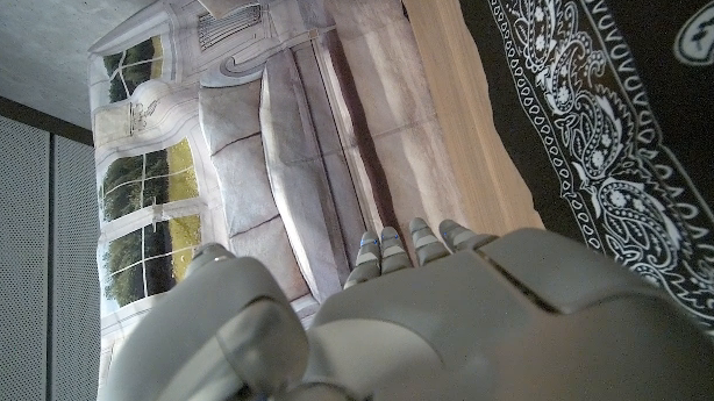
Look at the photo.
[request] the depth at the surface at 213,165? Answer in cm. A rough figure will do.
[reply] 62 centimetres or so.
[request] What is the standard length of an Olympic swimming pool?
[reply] A standard Olympic swimming pool is 50 metres long.
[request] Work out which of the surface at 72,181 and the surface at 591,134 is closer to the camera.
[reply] Should be the surface at 591,134.
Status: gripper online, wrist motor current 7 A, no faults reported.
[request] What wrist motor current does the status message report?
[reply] 7 A
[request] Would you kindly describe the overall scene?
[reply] A grey robotic hand extends from the bottom of the view over a wooden surface. Beyond it lies a sheet printed with an architectural scene of windows and pale stonework, and a black and white patterned cloth lies to the right. A grey perforated panel is visible on the left.
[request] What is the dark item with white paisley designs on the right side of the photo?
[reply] A paisley bandana
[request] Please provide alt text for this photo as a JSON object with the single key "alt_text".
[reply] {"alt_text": "A grey robotic hand in front of a fabric printed with windows and stonework, beside a dark patterned cloth."}
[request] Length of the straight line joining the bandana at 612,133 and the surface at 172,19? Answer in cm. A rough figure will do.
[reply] approx 103 centimetres
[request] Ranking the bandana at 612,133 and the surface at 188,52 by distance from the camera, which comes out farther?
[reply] It would be the surface at 188,52.
